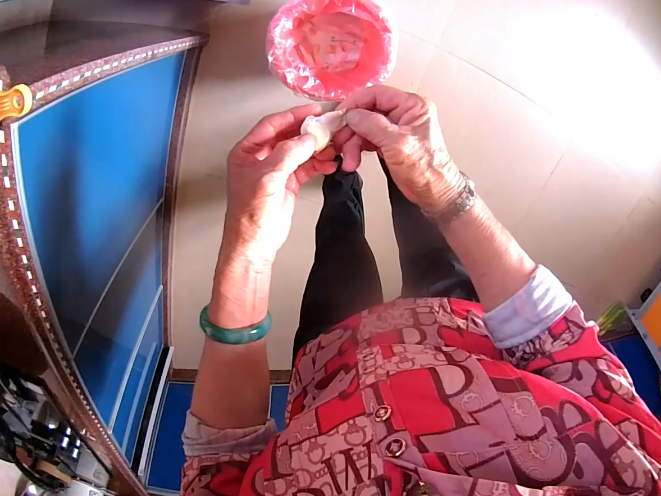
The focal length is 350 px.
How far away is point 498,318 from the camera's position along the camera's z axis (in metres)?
0.28

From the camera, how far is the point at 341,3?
1.845ft

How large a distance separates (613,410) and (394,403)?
0.527 feet

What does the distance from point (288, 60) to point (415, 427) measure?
2.260 feet

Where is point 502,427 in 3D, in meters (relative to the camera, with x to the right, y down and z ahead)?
(0.101, 0.104, 0.165)

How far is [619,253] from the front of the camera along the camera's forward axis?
1307 millimetres

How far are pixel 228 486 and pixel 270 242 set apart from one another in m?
0.20

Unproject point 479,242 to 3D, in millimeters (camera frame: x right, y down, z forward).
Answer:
(124, -6, 269)

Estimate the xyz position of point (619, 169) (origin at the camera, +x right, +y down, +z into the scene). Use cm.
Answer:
(116.3, -33.6, 100.8)

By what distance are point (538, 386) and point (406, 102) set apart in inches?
8.93

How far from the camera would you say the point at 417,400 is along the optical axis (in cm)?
20.0

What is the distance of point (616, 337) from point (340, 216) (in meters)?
2.11

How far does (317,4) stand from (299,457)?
2.404 feet

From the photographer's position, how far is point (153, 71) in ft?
1.98

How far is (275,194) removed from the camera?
10.17 inches

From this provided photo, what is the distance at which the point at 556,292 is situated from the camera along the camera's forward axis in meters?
0.26

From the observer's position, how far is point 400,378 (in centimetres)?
22.3

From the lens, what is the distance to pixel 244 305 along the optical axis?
0.906 feet
